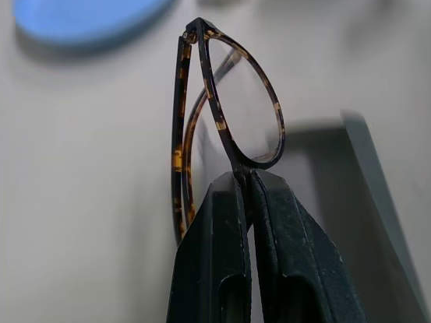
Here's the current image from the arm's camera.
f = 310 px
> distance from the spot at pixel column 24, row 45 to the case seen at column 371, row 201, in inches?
~14 inches.
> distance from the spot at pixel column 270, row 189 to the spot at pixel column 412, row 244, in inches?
~5 inches.
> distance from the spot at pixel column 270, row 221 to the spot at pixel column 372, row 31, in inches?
~9 inches.
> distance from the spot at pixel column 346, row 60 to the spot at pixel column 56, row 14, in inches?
~11 inches.
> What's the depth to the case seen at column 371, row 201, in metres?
~0.18 metres.
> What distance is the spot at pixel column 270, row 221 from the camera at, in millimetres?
~70 millimetres.
